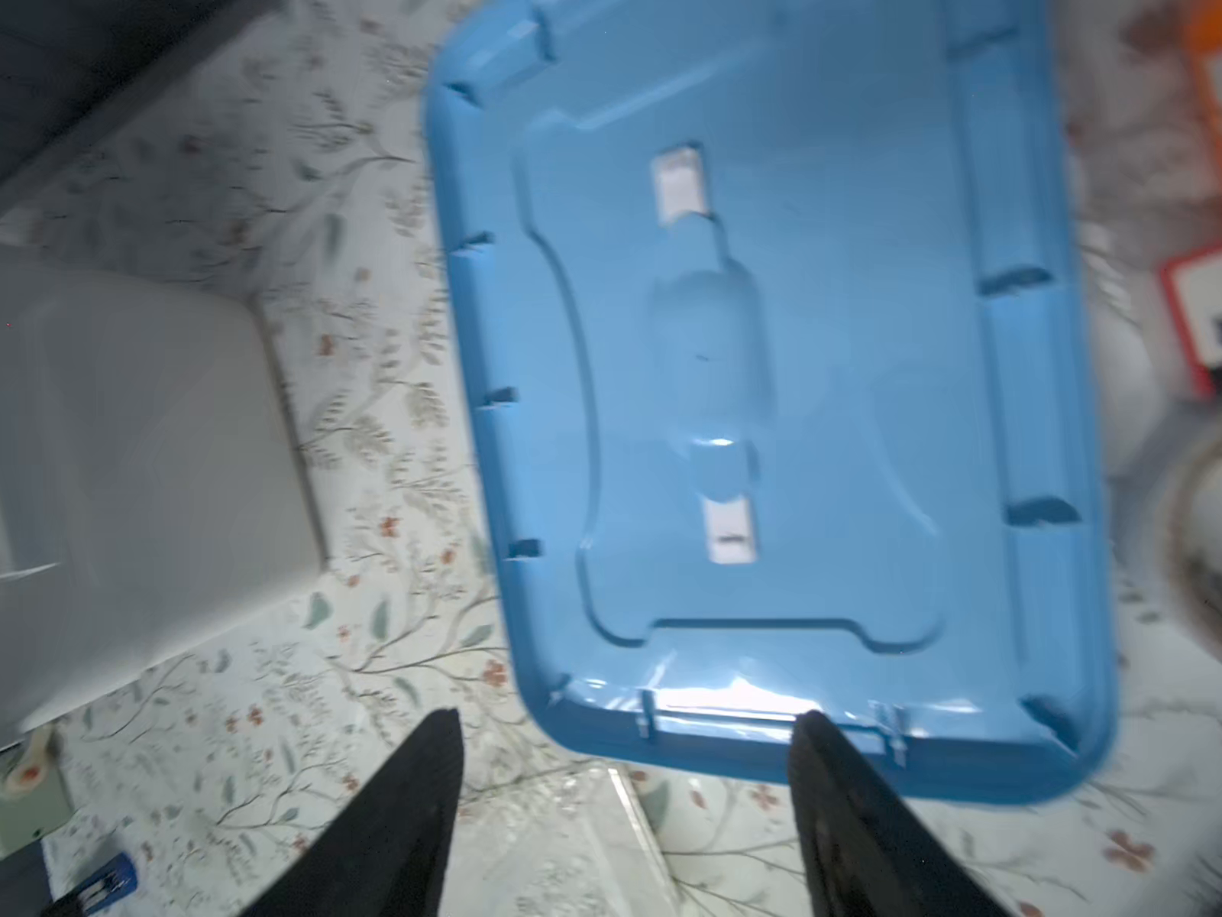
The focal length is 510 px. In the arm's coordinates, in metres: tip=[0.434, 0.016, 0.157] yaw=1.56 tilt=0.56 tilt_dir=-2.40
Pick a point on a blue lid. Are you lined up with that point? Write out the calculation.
Blue lid: pixel (793, 358)
Where the gripper would land: (749, 548)
Error right in the image: about 0.018 m
Error up in the image: about 0.075 m
Image right, in the arm's axes = (cos(yaw), sin(yaw)) = (cos(1.56), sin(1.56)) = (0.011, 1.000)
Image up, in the arm's axes = (-sin(yaw), cos(yaw)) = (-1.000, 0.011)
Move = error right * image right + error up * image up = 0.018 * (0.011, 1.000) + 0.075 * (-1.000, 0.011) = (-0.075, 0.019) m
New position = tip + move = (0.434, 0.016) + (-0.075, 0.019) = (0.359, 0.035) m
Length of the move = sqrt((-0.075)^2 + 0.019^2) = 0.077 m
Lined up (within 0.02 m)? 0.077 >= 0.02, so no
